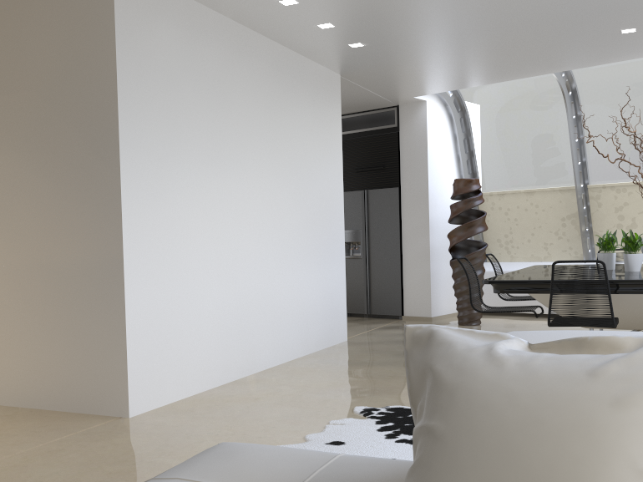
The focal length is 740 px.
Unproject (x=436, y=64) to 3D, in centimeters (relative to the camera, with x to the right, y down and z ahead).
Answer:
(119, -183, 787)

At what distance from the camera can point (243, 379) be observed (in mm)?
5906

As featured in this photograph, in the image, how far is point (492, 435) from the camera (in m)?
1.10

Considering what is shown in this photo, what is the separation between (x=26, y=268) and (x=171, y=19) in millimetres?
2009

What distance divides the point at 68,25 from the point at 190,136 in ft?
3.68

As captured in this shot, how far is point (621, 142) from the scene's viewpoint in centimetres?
947

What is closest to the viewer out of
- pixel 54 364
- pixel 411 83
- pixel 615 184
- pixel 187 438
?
pixel 187 438

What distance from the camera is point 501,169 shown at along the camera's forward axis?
10.5 meters

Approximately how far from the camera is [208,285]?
555cm

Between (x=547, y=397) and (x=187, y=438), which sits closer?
(x=547, y=397)

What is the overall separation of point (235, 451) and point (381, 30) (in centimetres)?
510

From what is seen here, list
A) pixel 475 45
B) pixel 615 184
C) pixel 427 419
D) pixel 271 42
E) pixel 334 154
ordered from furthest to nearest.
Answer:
pixel 615 184, pixel 334 154, pixel 475 45, pixel 271 42, pixel 427 419

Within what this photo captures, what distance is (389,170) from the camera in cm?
1023

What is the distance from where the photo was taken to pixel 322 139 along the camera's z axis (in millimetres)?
7656

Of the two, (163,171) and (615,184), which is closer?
(163,171)

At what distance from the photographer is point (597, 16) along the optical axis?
638 centimetres

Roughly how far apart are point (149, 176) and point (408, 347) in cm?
377

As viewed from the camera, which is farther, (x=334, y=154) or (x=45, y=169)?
(x=334, y=154)

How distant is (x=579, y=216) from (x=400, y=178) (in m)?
2.34

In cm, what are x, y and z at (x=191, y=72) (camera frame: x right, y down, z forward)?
(-95, -124, 544)

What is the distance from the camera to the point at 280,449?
212cm

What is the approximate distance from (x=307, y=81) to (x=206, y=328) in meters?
2.97

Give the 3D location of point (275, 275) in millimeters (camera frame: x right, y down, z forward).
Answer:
(-414, 306, 6582)
